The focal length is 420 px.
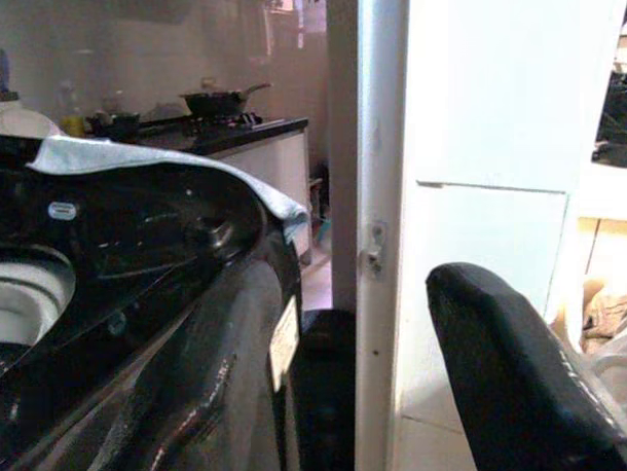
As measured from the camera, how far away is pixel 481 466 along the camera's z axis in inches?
2.97

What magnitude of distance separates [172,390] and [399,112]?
0.33 meters

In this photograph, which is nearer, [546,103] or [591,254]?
[546,103]

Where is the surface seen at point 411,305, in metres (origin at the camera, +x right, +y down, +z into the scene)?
(0.100, 0.072, 0.427)

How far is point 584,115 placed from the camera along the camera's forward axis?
1.030ft

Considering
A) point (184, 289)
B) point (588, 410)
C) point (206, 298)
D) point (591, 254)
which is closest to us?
point (588, 410)

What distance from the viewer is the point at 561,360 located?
0.06 meters

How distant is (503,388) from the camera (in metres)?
0.07

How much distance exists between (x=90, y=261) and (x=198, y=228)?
10.5 centimetres

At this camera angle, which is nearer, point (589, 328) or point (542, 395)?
point (542, 395)

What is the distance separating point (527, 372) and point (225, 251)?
0.28 meters

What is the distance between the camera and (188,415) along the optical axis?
5.8 centimetres

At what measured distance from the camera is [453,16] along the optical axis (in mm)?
323

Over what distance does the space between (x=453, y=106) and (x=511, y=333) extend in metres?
0.32

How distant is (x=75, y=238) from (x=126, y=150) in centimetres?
9.3

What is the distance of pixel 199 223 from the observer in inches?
13.12

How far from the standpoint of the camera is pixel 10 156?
395mm

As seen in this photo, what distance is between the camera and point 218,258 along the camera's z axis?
1.048 ft

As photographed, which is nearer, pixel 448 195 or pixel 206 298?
pixel 206 298

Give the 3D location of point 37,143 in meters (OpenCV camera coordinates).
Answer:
(-0.253, -0.084, 0.389)

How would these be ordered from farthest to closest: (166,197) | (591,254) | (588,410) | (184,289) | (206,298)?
(591,254) > (166,197) > (184,289) > (206,298) > (588,410)

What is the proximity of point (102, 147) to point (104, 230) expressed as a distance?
2.87 inches

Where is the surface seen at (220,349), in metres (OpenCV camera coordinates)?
(-0.015, 0.018, 0.067)
